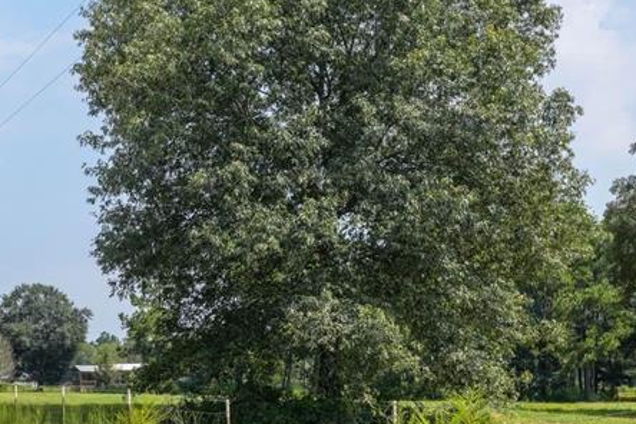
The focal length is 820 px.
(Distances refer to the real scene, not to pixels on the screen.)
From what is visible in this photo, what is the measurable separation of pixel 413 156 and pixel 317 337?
5.23 metres

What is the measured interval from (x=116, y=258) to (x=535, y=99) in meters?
11.4

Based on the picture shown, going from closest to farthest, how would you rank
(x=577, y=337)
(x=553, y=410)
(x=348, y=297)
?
(x=348, y=297) < (x=553, y=410) < (x=577, y=337)

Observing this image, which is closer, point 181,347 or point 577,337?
point 181,347

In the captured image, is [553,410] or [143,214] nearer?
[143,214]

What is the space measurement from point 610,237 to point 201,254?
16.8 m

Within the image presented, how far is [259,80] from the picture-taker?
19812mm

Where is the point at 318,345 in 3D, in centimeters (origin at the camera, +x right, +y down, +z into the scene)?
(3, 316, 1938)

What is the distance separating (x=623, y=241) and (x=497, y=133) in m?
13.2

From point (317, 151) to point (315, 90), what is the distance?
102 inches

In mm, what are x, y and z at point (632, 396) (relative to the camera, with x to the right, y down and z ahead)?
(26459, 15434, 68414)

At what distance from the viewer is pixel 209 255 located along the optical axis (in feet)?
64.2

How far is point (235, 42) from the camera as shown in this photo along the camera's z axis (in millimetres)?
18943

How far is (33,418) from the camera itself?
51.3 ft

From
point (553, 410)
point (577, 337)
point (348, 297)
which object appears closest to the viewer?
point (348, 297)

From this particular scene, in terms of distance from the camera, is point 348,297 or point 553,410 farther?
point 553,410

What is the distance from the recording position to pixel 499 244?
860 inches

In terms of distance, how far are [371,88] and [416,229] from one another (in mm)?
3926

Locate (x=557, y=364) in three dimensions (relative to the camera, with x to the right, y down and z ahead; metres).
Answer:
(18.79, 11.89, 63.72)

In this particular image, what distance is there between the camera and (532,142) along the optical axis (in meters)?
20.3

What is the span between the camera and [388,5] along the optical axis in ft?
66.0

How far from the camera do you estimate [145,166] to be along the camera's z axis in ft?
65.8

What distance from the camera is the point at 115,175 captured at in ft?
66.5
